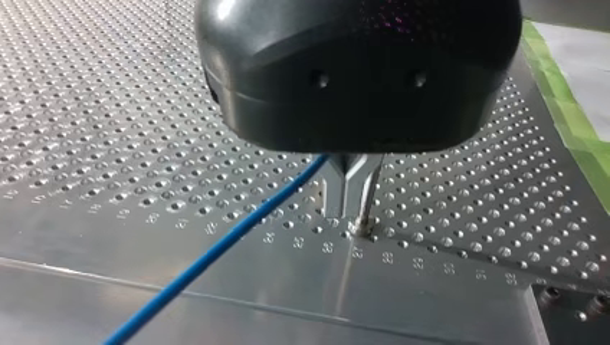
Relative to the camera, the point at (213, 235) sits at a depth of 11 inches.
Relative to the camera, the point at (9, 255) sits at a depth of 10 inches.
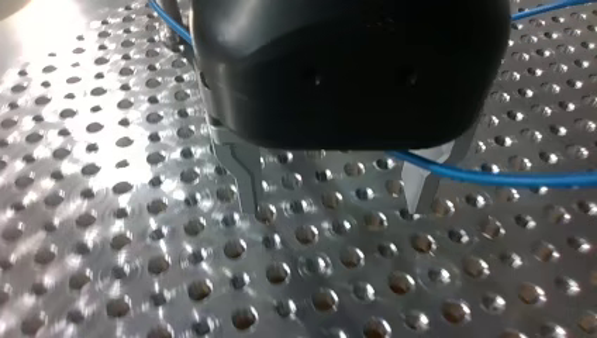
Relative to the camera, the point at (10, 220) sits at a depth of 7 inches.
Relative to the camera, the point at (114, 271) sits at a depth of 6 inches.
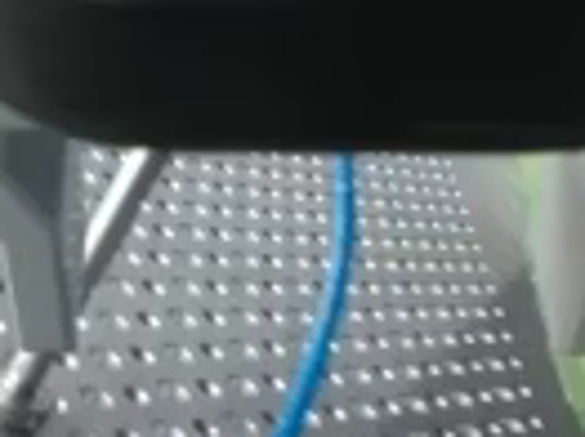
Relative to the camera, the point at (162, 234) sits at a depth of 17 inches.
Relative to the camera, the point at (426, 251) sits at a depth of 22 inches.
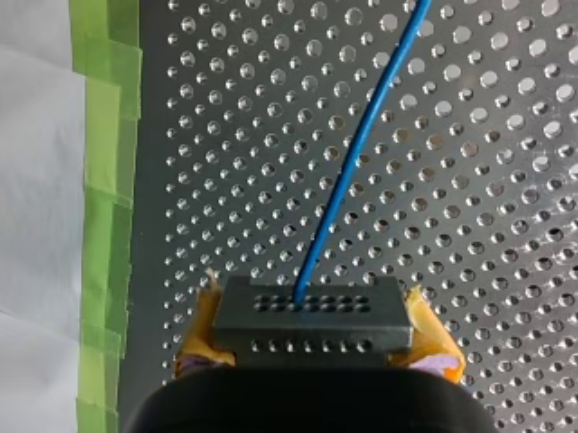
Relative to the camera, the point at (197, 156) sits at a depth of 15 inches.
Relative to the camera, the point at (515, 322) sits at a depth of 14 inches.
